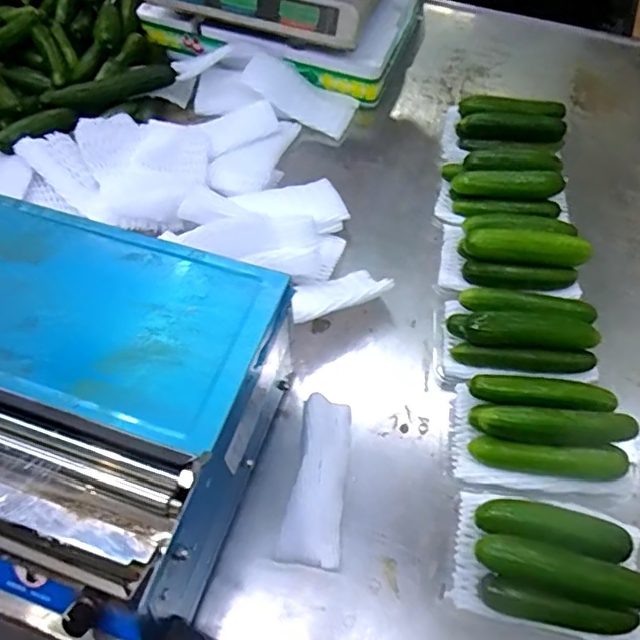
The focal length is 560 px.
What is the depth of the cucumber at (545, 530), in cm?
50.4
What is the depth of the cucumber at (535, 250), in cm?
62.7
